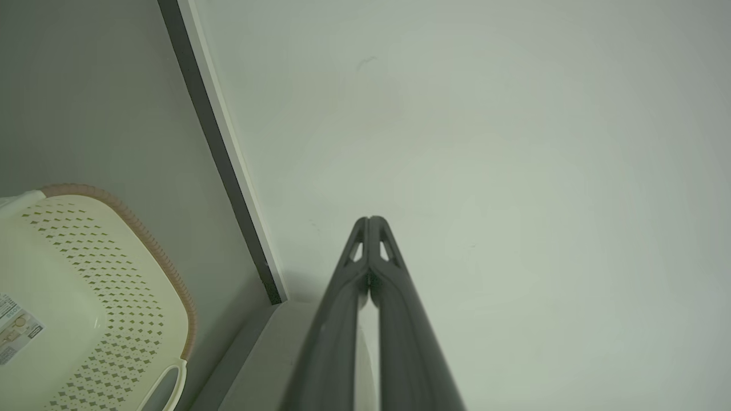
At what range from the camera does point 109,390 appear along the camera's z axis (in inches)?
12.93

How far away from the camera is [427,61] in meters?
0.421

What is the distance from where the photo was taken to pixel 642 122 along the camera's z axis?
1.277ft

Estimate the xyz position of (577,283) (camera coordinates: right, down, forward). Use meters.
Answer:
(0.413, 0.128, 0.533)

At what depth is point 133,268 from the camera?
34.7 centimetres

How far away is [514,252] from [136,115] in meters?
0.701

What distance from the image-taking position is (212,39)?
1.447 feet

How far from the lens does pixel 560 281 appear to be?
1.772 ft

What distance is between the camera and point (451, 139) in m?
0.466

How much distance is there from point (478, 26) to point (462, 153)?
185mm

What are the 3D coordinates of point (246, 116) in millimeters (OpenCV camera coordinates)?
(-226, -195, 519)

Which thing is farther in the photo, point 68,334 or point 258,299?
point 258,299

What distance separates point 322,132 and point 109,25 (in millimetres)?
345

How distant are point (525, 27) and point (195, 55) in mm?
519

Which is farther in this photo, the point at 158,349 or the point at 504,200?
the point at 504,200

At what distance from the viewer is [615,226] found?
1.523 feet

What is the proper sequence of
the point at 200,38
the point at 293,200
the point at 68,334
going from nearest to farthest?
the point at 68,334 → the point at 200,38 → the point at 293,200

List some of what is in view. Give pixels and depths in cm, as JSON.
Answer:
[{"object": "basket", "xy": [85, 303], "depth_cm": 36.4}]
